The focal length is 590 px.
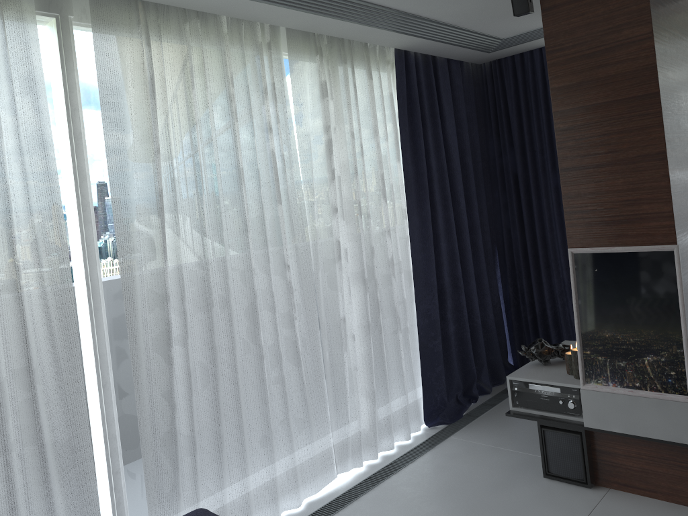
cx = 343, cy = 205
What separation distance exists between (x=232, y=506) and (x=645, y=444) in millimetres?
1991

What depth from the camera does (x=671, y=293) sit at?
2679mm

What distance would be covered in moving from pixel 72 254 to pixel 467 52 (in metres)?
3.05

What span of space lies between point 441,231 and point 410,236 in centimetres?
34

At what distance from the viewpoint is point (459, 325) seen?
4.32m

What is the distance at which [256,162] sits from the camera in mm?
3073

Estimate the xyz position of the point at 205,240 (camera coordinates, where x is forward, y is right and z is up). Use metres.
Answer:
(2.78, -0.65, -0.17)

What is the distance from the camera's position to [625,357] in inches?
111

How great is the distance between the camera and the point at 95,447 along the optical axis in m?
2.53

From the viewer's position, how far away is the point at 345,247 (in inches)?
139

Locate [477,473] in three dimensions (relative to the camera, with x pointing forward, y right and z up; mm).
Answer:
(3265, 734, -1476)

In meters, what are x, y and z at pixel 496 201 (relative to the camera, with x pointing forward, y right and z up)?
(4.81, 1.24, 0.03)

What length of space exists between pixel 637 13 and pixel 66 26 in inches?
99.7

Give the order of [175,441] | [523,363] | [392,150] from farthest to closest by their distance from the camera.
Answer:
[523,363], [392,150], [175,441]

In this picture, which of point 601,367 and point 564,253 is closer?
point 601,367

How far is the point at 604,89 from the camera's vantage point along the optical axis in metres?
2.82

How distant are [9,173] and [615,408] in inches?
113

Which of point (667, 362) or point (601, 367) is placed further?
point (601, 367)

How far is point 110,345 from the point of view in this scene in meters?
2.67

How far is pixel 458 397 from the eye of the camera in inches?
168

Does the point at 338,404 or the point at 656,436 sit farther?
the point at 338,404

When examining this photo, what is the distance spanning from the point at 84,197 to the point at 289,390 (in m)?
1.45

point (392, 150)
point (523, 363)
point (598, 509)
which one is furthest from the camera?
point (523, 363)
